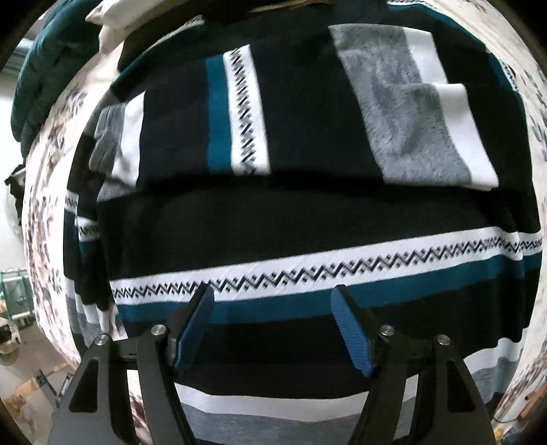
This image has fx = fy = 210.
- striped sweater (x, y): [307, 212]
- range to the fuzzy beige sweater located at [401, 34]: not visible
- viewer distance to the point at [159, 134]: 122mm
